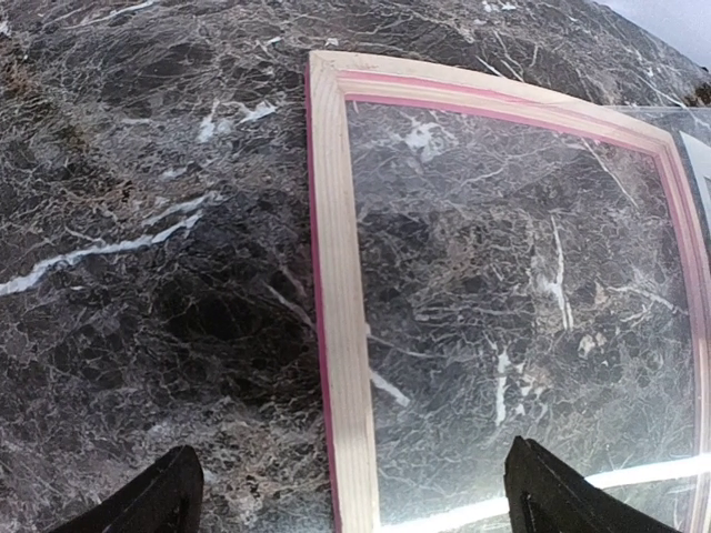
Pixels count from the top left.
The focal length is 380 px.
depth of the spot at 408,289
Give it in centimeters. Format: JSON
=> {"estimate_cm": 18.2}
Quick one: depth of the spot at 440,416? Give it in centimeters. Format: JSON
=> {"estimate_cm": 17.2}
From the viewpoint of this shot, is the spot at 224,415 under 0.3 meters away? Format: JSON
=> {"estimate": true}
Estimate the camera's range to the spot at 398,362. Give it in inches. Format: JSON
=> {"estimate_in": 6.8}
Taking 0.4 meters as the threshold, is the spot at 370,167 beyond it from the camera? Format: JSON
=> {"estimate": false}
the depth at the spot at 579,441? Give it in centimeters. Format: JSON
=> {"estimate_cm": 18.5}
